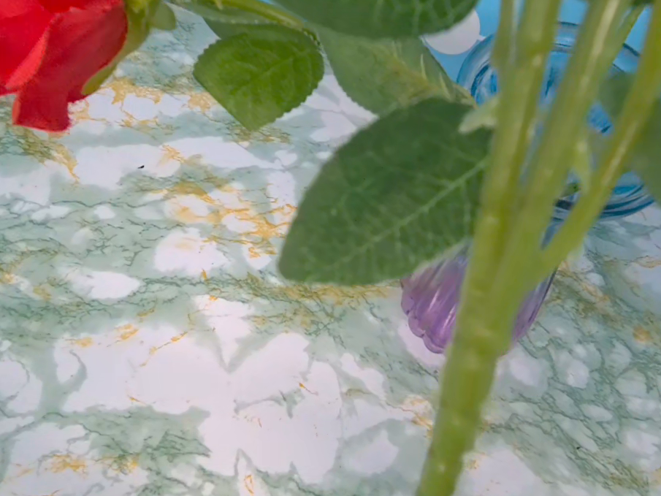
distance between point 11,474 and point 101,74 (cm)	30.6
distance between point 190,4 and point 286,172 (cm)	31.1
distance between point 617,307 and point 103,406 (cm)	42.3
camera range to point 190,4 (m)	0.154
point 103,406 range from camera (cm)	36.4
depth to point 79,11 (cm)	13.2
